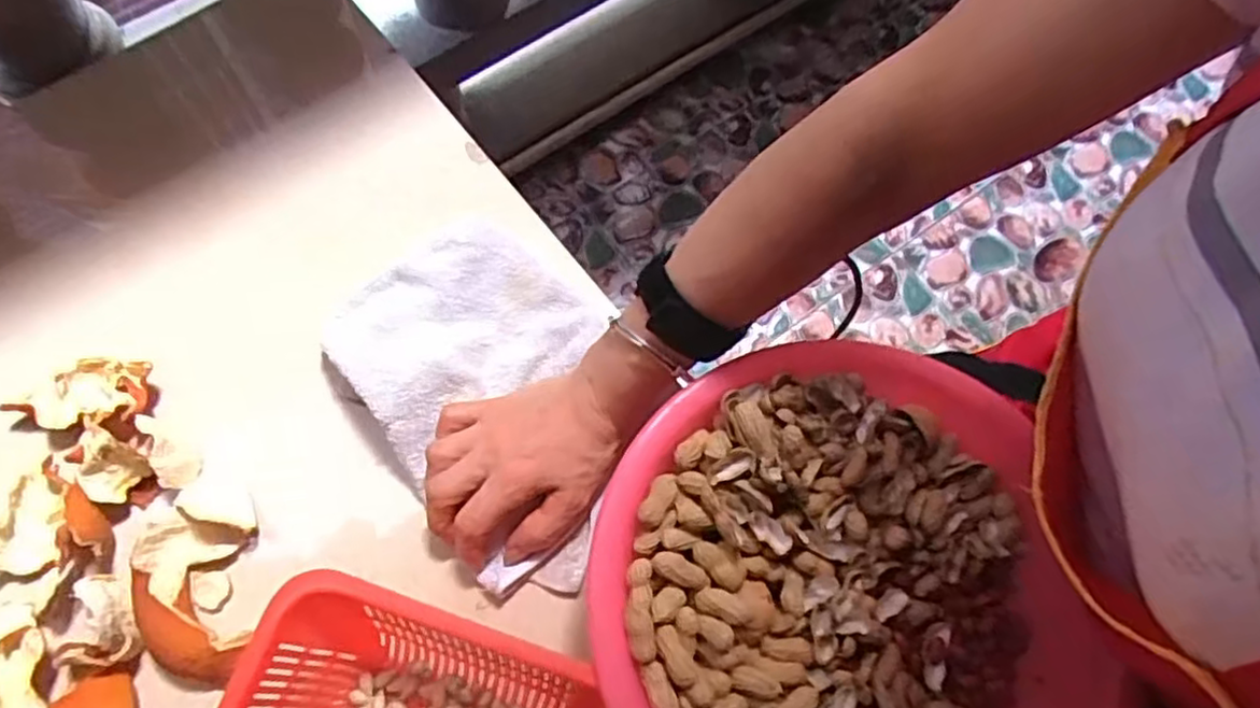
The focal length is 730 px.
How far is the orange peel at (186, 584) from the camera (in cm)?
41.4
